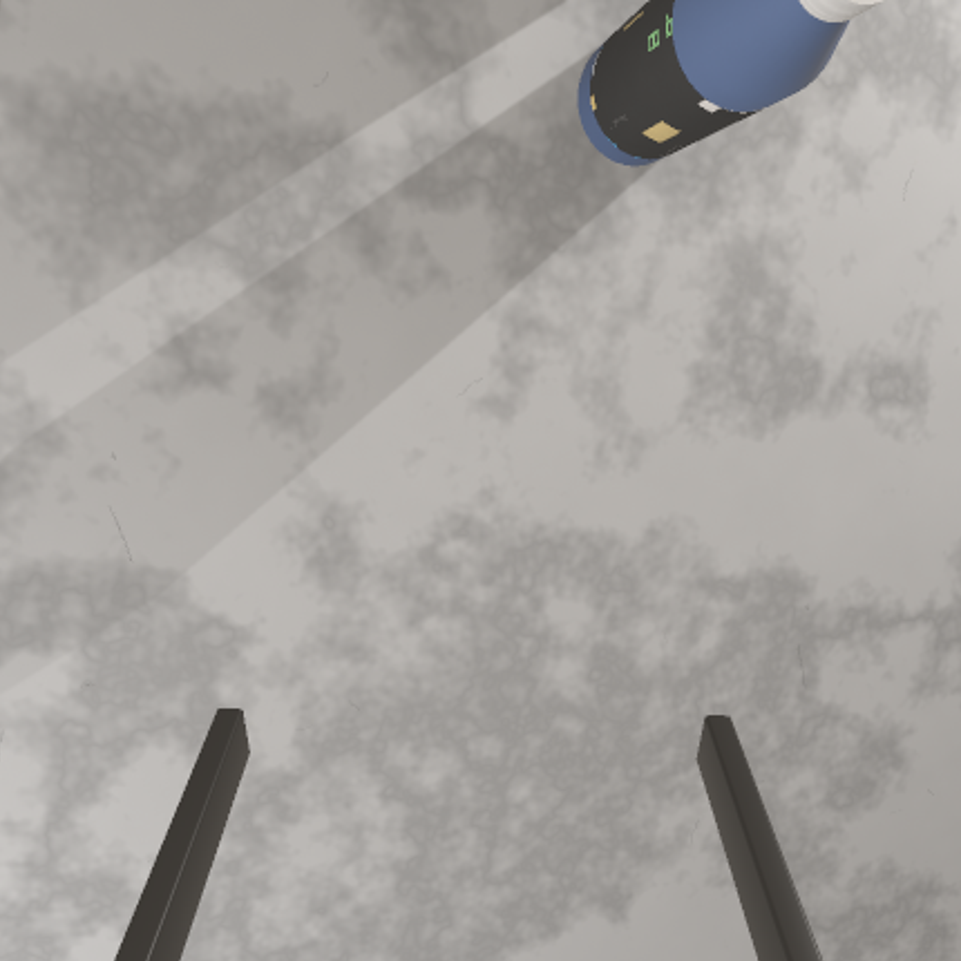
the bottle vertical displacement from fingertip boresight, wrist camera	Up by 10 centimetres
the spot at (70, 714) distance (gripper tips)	29 centimetres
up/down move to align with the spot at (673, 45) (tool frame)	Up by 10 centimetres
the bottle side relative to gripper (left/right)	Right
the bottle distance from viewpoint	27 centimetres
